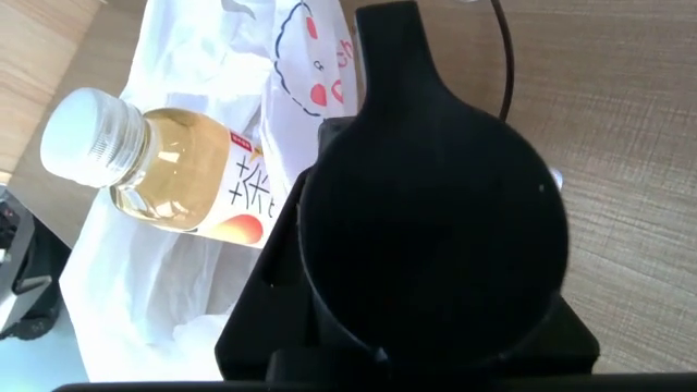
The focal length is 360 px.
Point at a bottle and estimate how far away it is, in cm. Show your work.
Pixel: (180, 169)
Endpoints: (148, 221), (176, 109)
Size in pixels = √((176 - 148)² + (221 - 109)²) = 115 px
Real size ≈ 5.8 cm
Distance = focal length · real size / size in pixels = 360 · 5.8 / 115 = 18.2 cm
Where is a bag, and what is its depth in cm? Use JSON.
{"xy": [209, 56], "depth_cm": 28.1}
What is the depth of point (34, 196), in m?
0.488
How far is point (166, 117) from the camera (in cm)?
17.5
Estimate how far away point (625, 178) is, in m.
0.212
